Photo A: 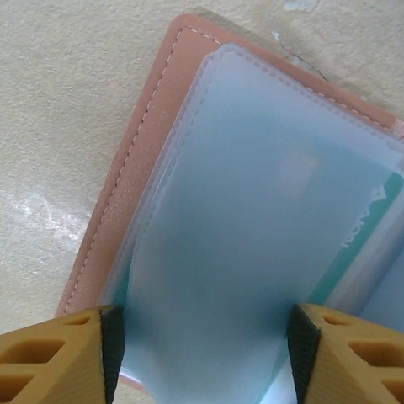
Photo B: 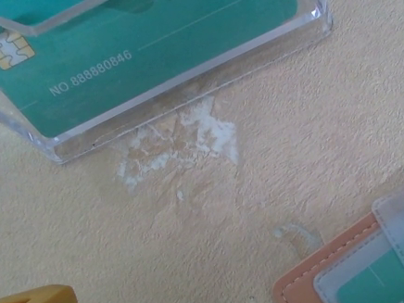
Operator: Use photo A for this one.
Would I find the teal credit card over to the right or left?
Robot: right
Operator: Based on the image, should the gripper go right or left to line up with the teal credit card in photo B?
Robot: right
